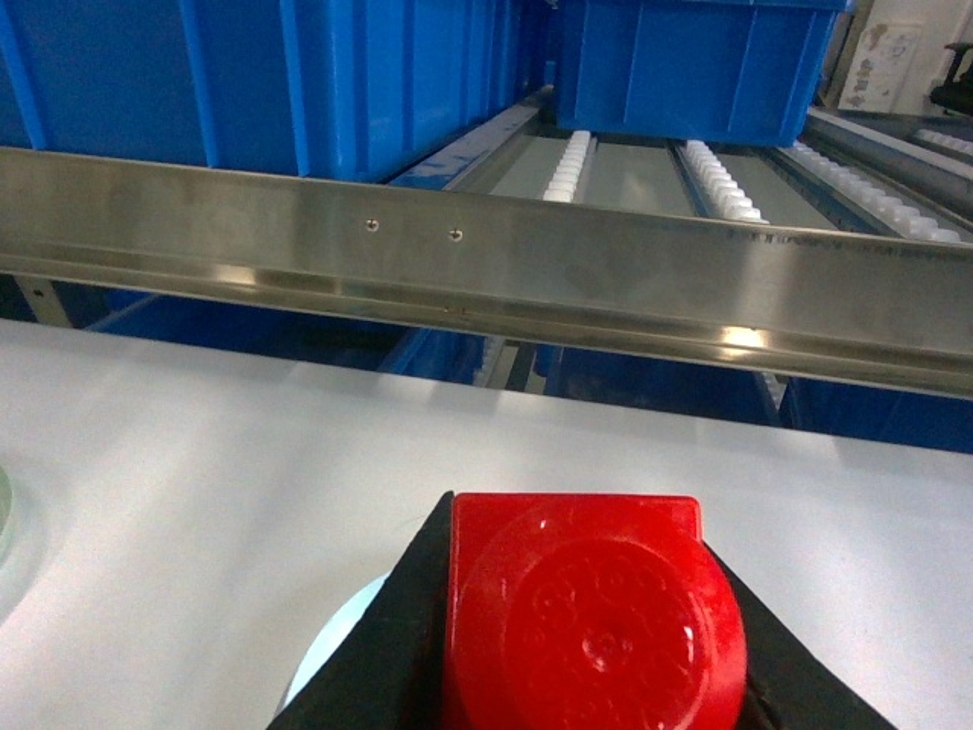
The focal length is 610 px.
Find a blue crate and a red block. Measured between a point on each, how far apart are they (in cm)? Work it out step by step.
Blue crate: pixel (738, 41), depth ≈ 74.0 cm
Red block: pixel (596, 619), depth ≈ 6.2 cm
Difference across the image ≈ 52.2 cm
Depth difference = 74.0 - 6.2 = 67.8 cm
Distance = sqrt(difference across the image^2 + depth difference^2) = sqrt(52.2^2 + 67.8^2) = 85.6 cm
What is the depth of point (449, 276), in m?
0.412
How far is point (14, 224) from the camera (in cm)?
44.8
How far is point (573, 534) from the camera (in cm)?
6.8
